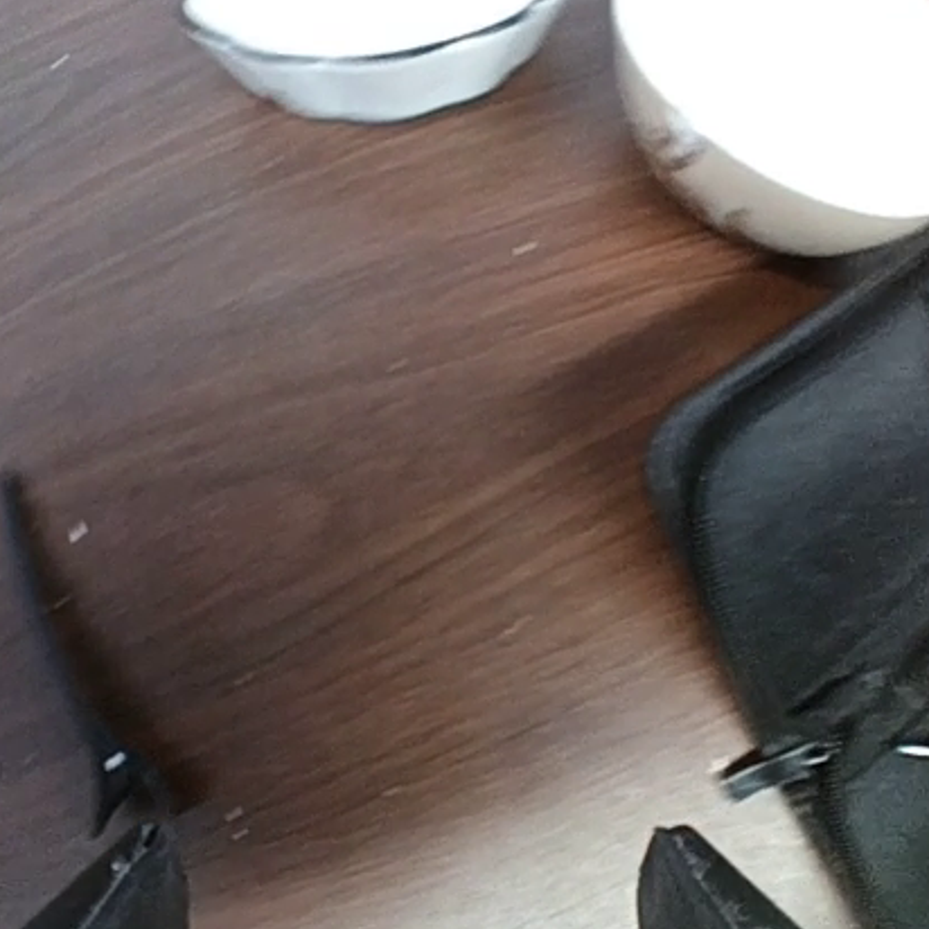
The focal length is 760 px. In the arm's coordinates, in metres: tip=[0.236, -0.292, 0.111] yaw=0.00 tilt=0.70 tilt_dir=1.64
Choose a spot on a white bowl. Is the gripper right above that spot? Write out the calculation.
White bowl: at (808, 100)
Spot straight below the gripper: (432, 782)
Gap right in the picture ≈ 0.100 m
Gap up in the picture ≈ 0.165 m
Picture right, in the arm's axes = (cos(yaw), sin(yaw)) = (cos(0.00), sin(0.00)) = (1.000, 0.000)
Picture up, in the arm's axes = (-sin(yaw), cos(yaw)) = (0.000, 1.000)
Move = gap right × picture right + gap up × picture up = 0.100 × (1.000, 0.000) + 0.165 × (0.000, 1.000) = (0.100, 0.165) m
New position = tip + move = (0.236, -0.292) + (0.100, 0.165) = (0.336, -0.127) m
Distance to move = √(0.100² + 0.165²) = 0.193 m
Lined up (within 0.02 m)? 0.193 ≥ 0.02, so no
